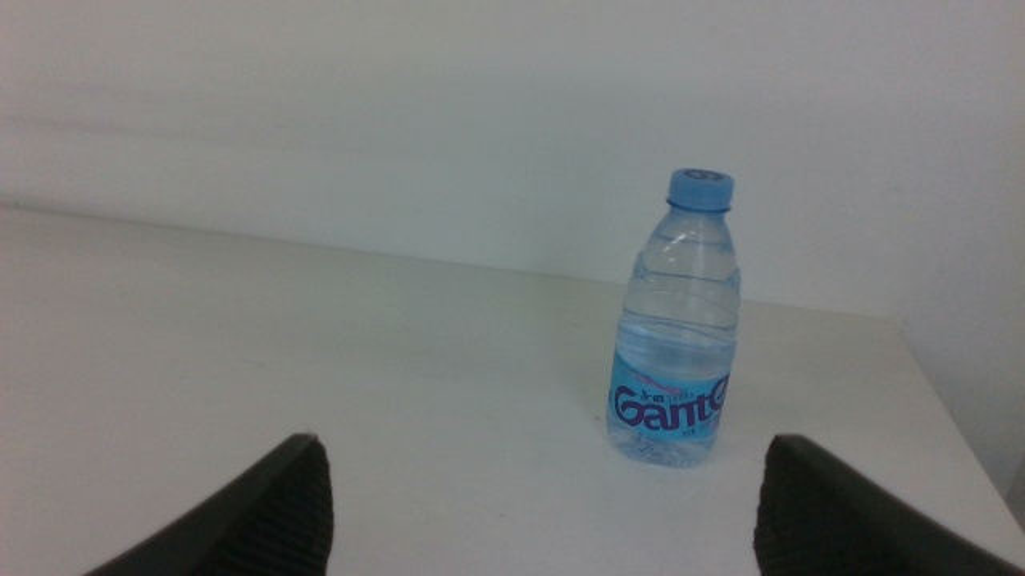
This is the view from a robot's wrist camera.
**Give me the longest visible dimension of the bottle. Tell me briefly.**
Judging from the image, the bottle is about 166 mm long.

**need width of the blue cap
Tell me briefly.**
The width across the blue cap works out to 30 mm.

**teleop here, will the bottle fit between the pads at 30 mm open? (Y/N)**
N.

